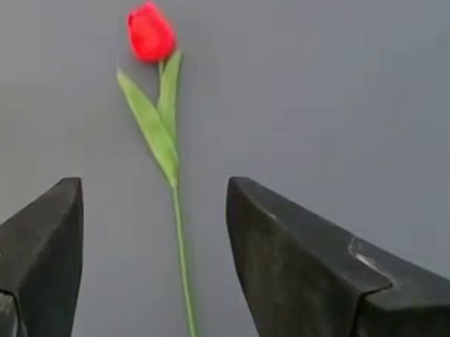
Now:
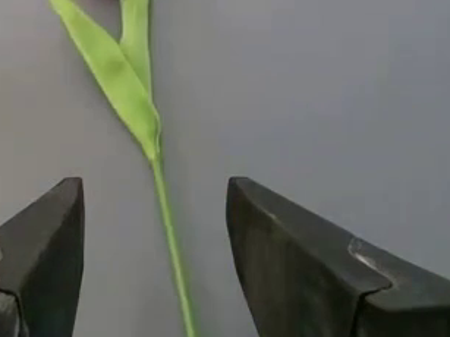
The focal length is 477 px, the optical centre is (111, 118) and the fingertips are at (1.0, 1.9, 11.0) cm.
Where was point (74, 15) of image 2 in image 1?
[131, 89]
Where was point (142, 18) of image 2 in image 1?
[173, 88]
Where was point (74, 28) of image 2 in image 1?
[131, 99]
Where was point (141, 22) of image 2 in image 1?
[172, 91]
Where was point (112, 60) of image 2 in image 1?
[153, 121]
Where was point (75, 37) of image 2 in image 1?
[131, 105]
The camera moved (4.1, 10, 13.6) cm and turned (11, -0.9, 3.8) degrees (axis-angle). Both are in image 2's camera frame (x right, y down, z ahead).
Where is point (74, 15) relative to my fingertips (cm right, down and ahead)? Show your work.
Same point in image 1: (131, 89)
Lens distortion: small
Without the rotation = (131, 89) rotated by (-11, 0.9, -3.8) degrees = (140, 179)
Disparity in y = 179 - 15 = 164 px
Pixels from centre = 179 - 118 = 61 px
Depth = (focal length · move down - pixels from centre · move ahead) / disparity = (477 · 10 - 61 · 13.6) / 164 = (4770 - 829.6) / 164 = 3940.4 / 164 = 24.0 cm
Right of the camera = (x - centre x) · depth / focal length = (74 - 111) · 24.0 / 477 = -1.9 cm
Down from the camera = (y - centre y) · depth / focal length = (15 - 118) · 24.0 / 477 = -5.2 cm
From the fingertips = (right, down, depth) - fingertips = (-1.9, -5.2, 24.0) - (1.0, 1.9, 11.0) = (-2.9, -7.1, 13.0) cm
Between the fingers? no
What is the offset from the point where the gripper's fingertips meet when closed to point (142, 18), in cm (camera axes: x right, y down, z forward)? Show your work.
Same point in image 1: (173, 88)
Lens distortion: small
Without the rotation = (173, 88) rotated by (-11, 0.9, -3.8) degrees = (182, 176)
Disparity in y = 176 - 18 = 158 px
Pixels from centre = 176 - 118 = 58 px
Depth = (focal length · move down - pixels from centre · move ahead) / disparity = (477 · 10 - 58 · 13.6) / 158 = (4770 - 788.8) / 158 = 3981.2 / 158 = 25.2 cm
Right of the camera = (x - centre x) · depth / focal length = (142 - 111) · 25.2 / 477 = 1.6 cm
Down from the camera = (y - centre y) · depth / focal length = (18 - 118) · 25.2 / 477 = -5.3 cm
From the fingertips = (right, down, depth) - fingertips = (1.6, -5.3, 25.2) - (1.0, 1.9, 11.0) = (0.6, -7.2, 14.2) cm
Between the fingers? no
